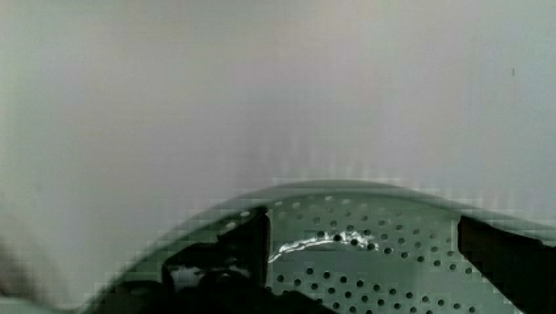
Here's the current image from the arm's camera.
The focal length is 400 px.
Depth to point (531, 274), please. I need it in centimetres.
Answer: about 12.4 centimetres
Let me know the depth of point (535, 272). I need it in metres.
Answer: about 0.122 metres
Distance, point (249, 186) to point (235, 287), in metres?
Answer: about 0.098 metres
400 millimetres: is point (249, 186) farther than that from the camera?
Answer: no
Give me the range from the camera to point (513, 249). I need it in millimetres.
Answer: about 134 millimetres
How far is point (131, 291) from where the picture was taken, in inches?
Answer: about 3.8 inches
